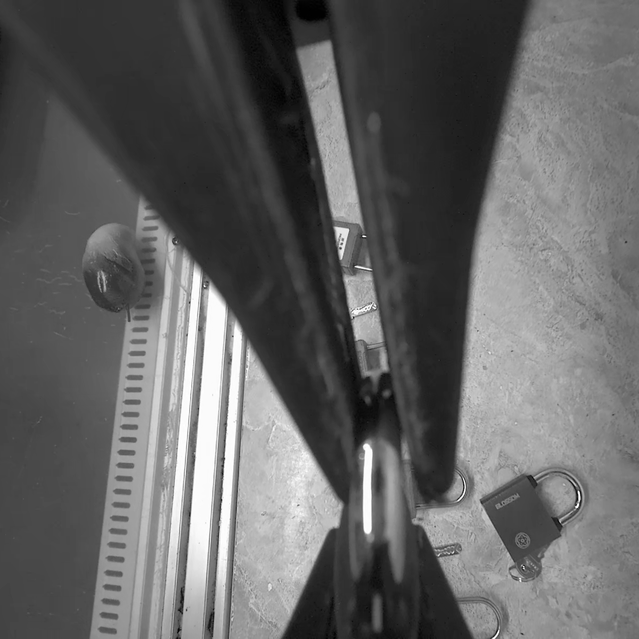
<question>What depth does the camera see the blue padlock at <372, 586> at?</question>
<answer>2.4 inches.</answer>
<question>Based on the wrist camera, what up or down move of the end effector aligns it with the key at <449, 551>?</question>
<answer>Down: 6.8 inches.</answer>
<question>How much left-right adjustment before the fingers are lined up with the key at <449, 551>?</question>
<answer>Right: 2.7 inches.</answer>
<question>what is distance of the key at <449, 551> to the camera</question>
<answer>11.0 inches.</answer>
